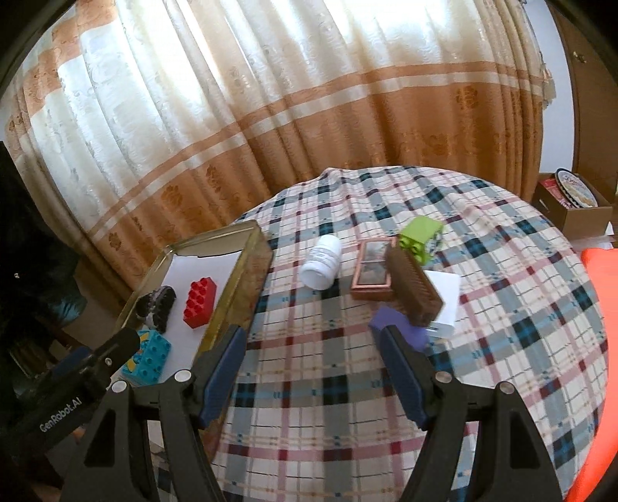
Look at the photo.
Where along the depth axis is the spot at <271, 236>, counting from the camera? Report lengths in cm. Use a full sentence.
Looking through the camera, the spot at <271, 236> is about 35.5 cm away.
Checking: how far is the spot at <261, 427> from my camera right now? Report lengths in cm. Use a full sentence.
The distance from the camera to the spot at <261, 427> is 15.8 cm.
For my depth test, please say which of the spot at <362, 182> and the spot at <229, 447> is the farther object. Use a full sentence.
As for the spot at <362, 182> and the spot at <229, 447>, the farther away is the spot at <362, 182>.
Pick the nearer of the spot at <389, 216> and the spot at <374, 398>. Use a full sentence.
Checking the spot at <389, 216> against the spot at <374, 398>, the one with less depth is the spot at <374, 398>.
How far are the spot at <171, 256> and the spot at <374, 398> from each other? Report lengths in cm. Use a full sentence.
The 3D distance between the spot at <171, 256> and the spot at <374, 398> comes to 37.3 cm.
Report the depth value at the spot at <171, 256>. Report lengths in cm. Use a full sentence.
From where the picture was taken, the spot at <171, 256> is about 35.9 cm away.
